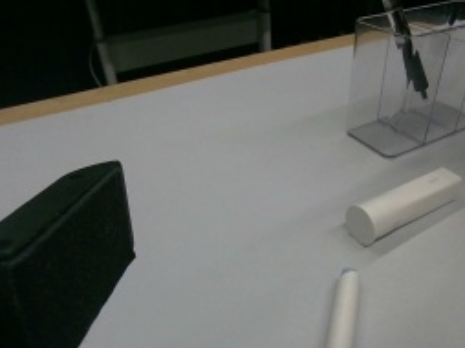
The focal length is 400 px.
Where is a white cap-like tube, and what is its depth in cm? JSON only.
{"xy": [401, 204], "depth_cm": 26.1}
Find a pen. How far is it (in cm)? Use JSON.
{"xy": [407, 46], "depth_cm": 28.7}
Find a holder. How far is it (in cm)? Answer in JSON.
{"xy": [432, 76], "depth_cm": 31.3}
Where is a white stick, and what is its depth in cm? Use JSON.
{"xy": [337, 341], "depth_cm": 19.3}
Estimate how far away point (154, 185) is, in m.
0.319
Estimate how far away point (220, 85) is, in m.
0.483
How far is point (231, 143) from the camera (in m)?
0.370
